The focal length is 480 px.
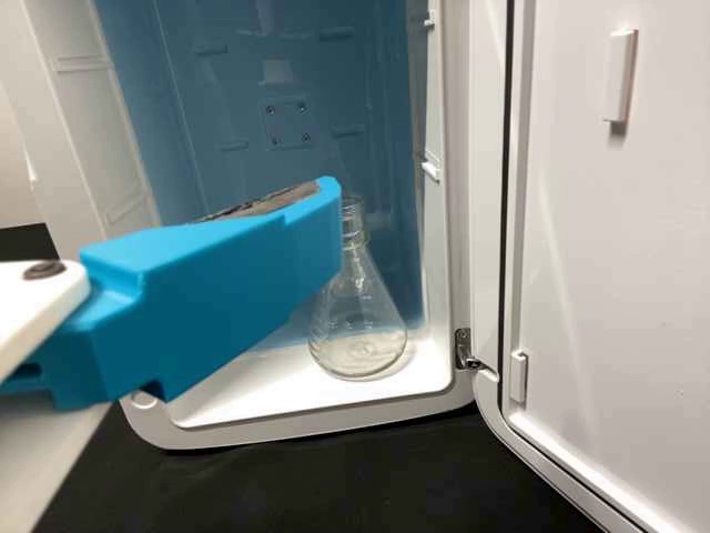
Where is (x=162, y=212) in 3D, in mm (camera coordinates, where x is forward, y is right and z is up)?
(406, -157, 46)

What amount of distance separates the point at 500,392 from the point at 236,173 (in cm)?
30.5

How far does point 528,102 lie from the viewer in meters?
0.23

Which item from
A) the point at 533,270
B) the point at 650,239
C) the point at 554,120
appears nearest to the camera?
the point at 650,239

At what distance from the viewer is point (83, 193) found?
300mm

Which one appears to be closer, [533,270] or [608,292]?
[608,292]

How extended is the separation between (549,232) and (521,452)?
15.2 cm

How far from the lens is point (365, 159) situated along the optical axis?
458 mm

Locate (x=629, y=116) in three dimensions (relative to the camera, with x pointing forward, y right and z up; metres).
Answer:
(0.195, 0.112, 0.061)

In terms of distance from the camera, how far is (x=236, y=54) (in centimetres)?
41.8

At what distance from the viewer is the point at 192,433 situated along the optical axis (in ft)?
1.20

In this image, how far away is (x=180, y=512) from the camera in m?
0.33

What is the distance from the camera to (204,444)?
0.37 meters

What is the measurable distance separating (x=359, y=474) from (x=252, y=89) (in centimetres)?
33.0

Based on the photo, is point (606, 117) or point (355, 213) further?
point (355, 213)

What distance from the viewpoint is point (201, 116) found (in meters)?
0.44

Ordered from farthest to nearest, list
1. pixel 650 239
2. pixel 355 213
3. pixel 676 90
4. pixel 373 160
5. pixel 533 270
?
pixel 373 160
pixel 355 213
pixel 533 270
pixel 650 239
pixel 676 90

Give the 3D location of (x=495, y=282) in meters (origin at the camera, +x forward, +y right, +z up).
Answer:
(0.289, 0.087, -0.009)

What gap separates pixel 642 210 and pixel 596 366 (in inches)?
3.41

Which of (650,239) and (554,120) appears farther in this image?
(554,120)

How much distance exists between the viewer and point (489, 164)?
265 millimetres

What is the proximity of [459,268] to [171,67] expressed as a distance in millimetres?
297

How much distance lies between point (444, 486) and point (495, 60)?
0.26 m
